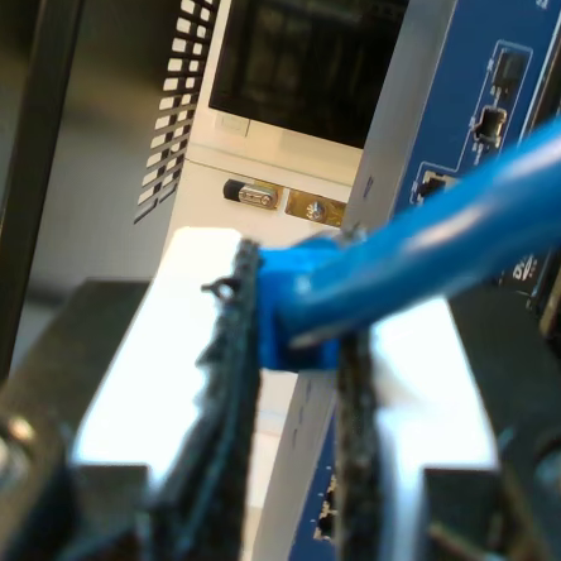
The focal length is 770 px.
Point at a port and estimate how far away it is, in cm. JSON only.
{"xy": [489, 130], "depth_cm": 33.5}
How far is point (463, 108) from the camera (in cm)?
33.3
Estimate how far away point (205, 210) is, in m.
3.06
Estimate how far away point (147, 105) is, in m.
0.53
